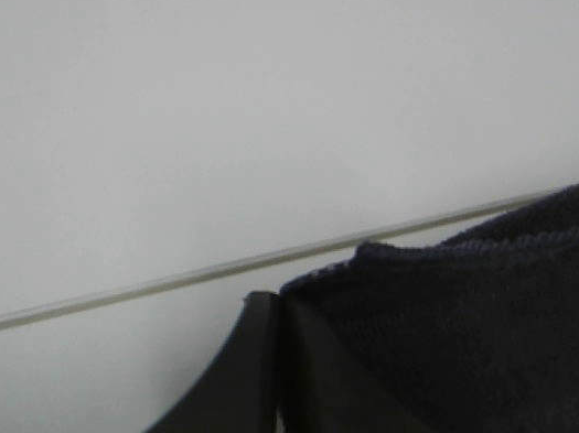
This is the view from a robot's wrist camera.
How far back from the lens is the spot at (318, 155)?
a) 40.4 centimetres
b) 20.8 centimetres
b) 20.8 centimetres

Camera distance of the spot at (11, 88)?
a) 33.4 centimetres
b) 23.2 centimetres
b) 23.2 centimetres

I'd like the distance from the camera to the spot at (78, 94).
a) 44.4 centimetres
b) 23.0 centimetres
b) 23.0 centimetres

